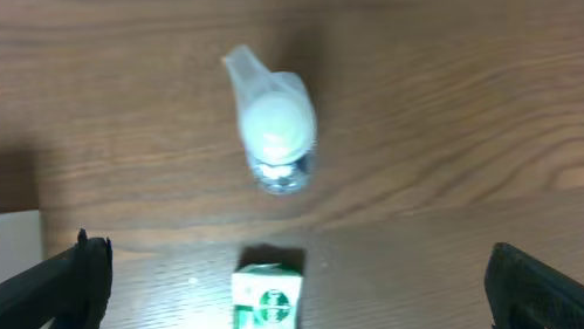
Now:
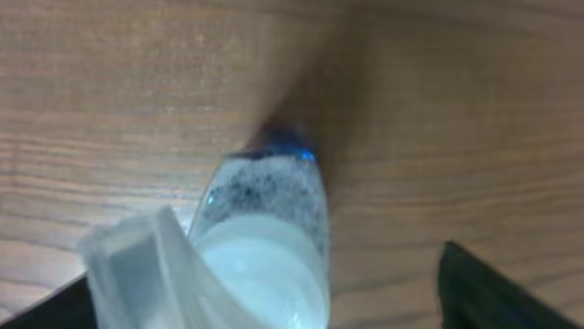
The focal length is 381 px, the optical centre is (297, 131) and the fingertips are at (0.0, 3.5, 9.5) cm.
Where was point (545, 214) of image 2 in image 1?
[453, 110]
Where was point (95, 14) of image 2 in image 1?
[148, 48]
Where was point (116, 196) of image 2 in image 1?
[182, 156]
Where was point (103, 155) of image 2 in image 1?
[168, 132]
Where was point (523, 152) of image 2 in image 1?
[428, 74]
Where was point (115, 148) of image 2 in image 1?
[175, 126]
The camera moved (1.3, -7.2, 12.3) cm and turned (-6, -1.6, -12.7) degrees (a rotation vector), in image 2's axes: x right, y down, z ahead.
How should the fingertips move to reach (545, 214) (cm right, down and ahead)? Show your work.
Match in image 1: (453, 110)
Lens distortion: small
Corrected for the turn = (453, 110) rotated by (6, 1.6, 12.7) degrees = (472, 106)
Disparity in y = 106 − 214 = -108 px
Pixels from centre = 106 − 131 = -25 px
Depth = (focal length × move down − pixels from centre × move ahead) / disparity = (381 × (-7.2) − (-25) × 12.3) / (-108) = (-2743.2 − (-307.5)) / (-108) = -2435.7 / (-108) = 22.6 cm
Right of the camera ≈ 15.0 cm
Down from the camera ≈ 5.0 cm
Offset = (right, down, depth) − fingertips = (15.0, 5.0, 22.6) − (0.0, 3.5, 9.5) = (15.0, 1.5, 13.1) cm
Between the fingers? no
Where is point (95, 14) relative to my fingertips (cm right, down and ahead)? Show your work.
Match in image 1: (148, 48)
Lens distortion: small
Corrected for the turn = (148, 48) rotated by (6, 1.6, 12.7) degrees = (182, -24)
Disparity in x = 182 − 95 = 87 px
Pixels from centre = 182 − 297 = -115 px
Depth = (focal length × move right − pixels from centre × move ahead) / disparity = (381 × 1.3 − (-115) × 12.3) / 87 = (495.3 − (-1414.5)) / 87 = 1909.8 / 87 = 22.0 cm
Right of the camera ≈ -11.8 cm
Down from the camera ≈ -6.9 cm
Offset = (right, down, depth) − fingertips = (-11.8, -6.9, 22.0) − (0.0, 3.5, 9.5) = (-11.8, -10.4, 12.5) cm
Between the fingers? no
